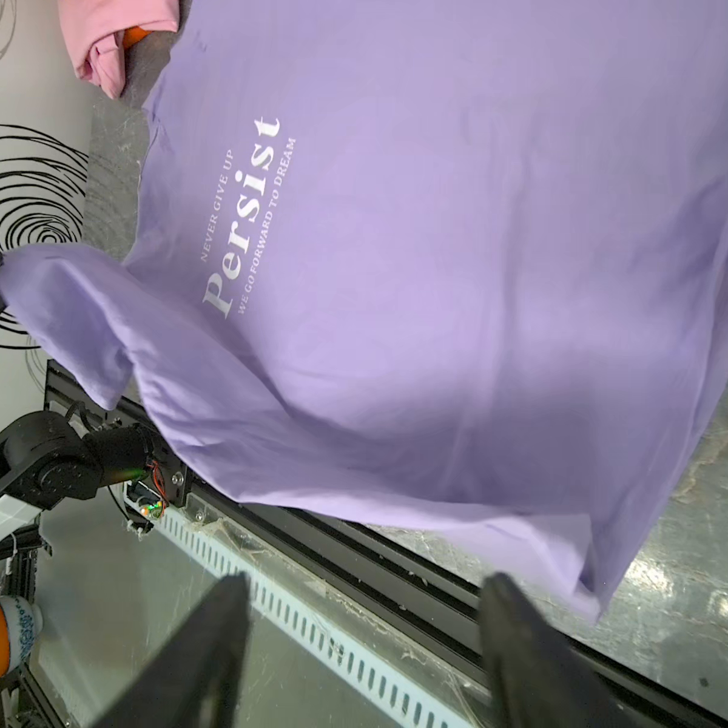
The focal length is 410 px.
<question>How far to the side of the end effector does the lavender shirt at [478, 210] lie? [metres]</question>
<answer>right by 0.080</answer>
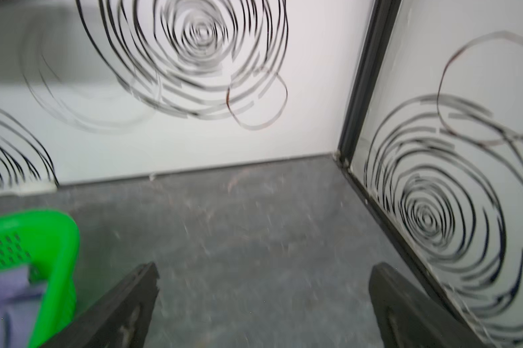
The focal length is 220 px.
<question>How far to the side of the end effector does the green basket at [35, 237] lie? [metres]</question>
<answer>left by 0.259</answer>
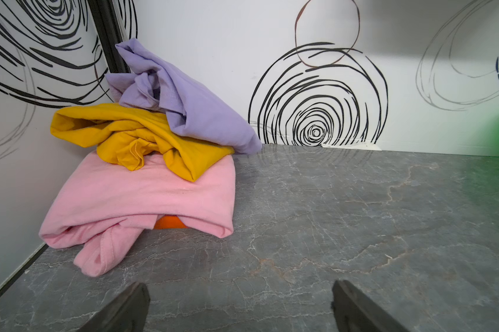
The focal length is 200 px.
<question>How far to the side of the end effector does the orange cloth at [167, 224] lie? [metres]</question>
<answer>left by 0.092</answer>
